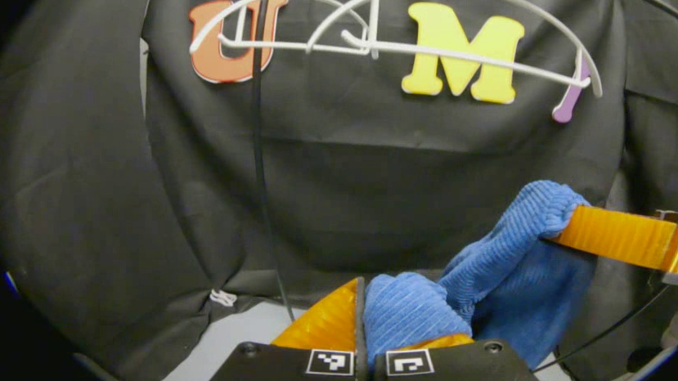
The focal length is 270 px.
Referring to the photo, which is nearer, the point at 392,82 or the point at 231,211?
the point at 392,82

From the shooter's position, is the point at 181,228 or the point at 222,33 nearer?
the point at 222,33

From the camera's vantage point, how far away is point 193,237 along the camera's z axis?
0.904m

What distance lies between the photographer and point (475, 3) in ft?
1.508

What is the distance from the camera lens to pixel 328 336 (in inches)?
3.40

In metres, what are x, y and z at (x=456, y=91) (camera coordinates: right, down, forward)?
(0.306, -0.293, 0.591)

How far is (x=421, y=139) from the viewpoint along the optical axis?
2.171ft

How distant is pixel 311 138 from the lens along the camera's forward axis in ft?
2.241

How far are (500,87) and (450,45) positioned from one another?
0.196m

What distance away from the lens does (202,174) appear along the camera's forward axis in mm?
781

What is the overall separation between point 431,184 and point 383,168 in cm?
15.2

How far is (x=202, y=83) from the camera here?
2.063ft

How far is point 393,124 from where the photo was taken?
0.653 metres

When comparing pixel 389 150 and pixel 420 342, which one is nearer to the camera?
pixel 420 342

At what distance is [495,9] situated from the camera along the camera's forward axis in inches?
18.11

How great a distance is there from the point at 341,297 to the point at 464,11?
0.767 m

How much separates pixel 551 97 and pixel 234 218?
112.6 centimetres

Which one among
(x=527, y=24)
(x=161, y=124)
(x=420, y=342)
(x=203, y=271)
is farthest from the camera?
(x=203, y=271)

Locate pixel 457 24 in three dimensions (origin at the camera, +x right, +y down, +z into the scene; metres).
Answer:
(0.295, -0.488, 0.495)

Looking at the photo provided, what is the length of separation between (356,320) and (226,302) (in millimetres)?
1098

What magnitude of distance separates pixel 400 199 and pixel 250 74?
592mm

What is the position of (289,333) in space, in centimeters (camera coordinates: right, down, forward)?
(-2.1, 6.4, 8.8)

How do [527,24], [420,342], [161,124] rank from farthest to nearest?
[161,124] > [527,24] > [420,342]
